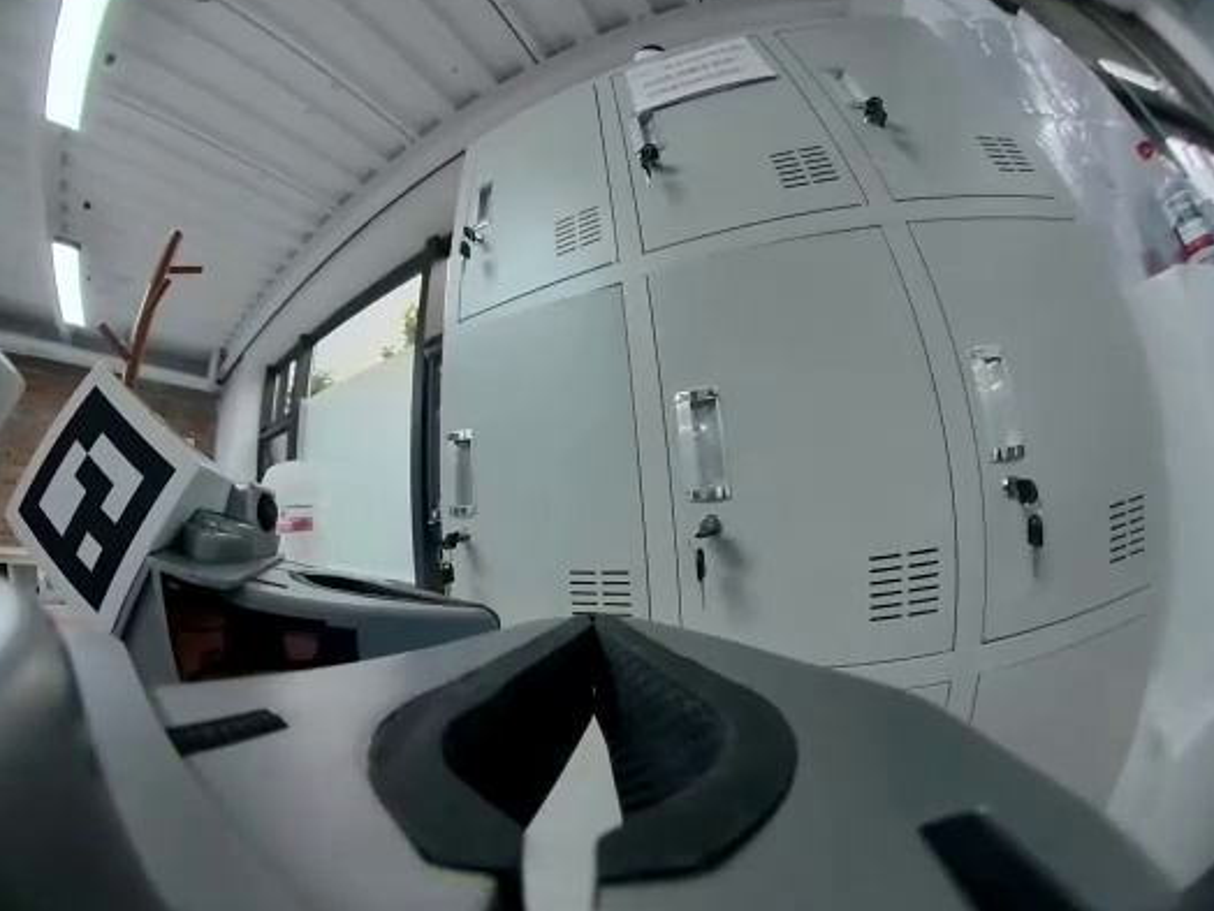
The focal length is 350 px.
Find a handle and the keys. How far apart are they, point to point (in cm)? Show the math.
Handle: pixel (705, 446), depth: about 32.3 cm
Keys: pixel (700, 541), depth: about 31.4 cm
Difference in the image plane: about 8.9 cm
Depth difference = 32.3 - 31.4 = 0.9 cm
Total distance = sqrt(difference in the image plane^2 + depth difference^2) = sqrt(8.9^2 + 0.9^2) = 8.9 cm
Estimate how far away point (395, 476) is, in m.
1.628
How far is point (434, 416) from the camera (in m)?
1.525
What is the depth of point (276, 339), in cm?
240.4
